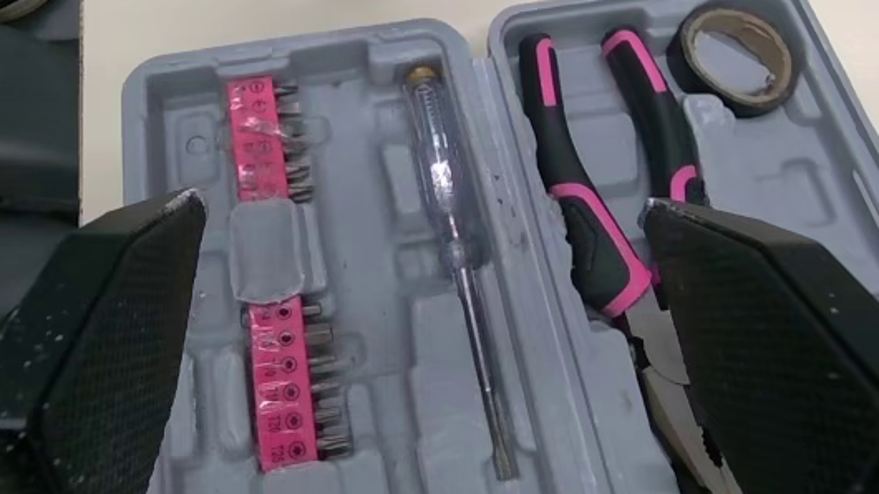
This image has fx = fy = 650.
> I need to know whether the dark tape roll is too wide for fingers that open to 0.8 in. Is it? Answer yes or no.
yes
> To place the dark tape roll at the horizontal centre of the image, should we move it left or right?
left
